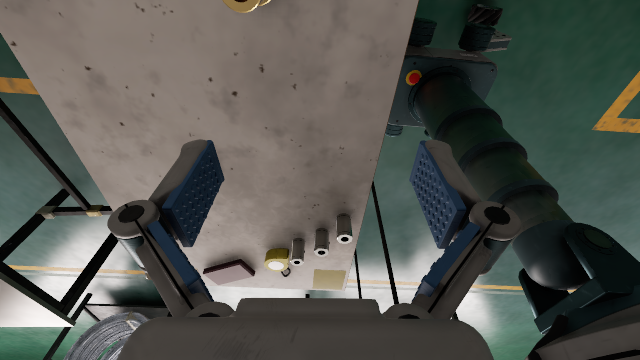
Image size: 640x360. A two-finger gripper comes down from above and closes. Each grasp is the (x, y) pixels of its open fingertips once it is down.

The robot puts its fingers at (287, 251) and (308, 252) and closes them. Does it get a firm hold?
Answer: Yes

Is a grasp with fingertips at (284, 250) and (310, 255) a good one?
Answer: Yes

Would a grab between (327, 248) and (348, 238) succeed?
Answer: No

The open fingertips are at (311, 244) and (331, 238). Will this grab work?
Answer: Yes

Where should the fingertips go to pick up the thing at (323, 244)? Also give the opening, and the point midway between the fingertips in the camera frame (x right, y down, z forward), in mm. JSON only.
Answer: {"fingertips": [[310, 241], [333, 242]], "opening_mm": 57, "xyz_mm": [6, 158, 693]}

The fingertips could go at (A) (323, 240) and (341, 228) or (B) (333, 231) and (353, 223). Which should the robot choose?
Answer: B

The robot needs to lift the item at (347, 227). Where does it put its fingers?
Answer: [[332, 229], [356, 227]]

